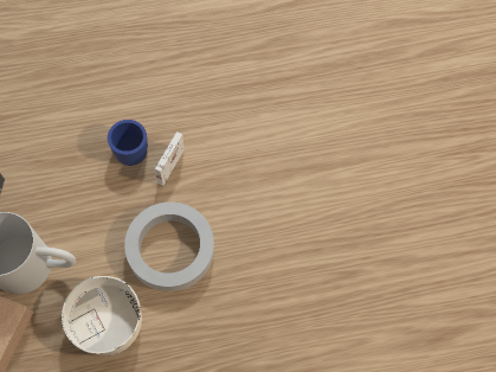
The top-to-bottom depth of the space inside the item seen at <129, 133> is 3.2 centimetres.
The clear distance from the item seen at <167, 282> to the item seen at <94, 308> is 1.8 centimetres.
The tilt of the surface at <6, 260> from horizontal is 0°.
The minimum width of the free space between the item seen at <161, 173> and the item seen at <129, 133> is 3.0 centimetres.
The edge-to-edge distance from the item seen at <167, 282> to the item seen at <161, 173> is 3.3 centimetres.
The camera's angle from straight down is 24°.
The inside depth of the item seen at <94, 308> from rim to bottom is 3.1 centimetres.
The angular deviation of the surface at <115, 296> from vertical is 90°.
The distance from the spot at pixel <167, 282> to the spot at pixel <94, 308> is 9.5 centimetres.
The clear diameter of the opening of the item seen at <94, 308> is 8.7 centimetres.
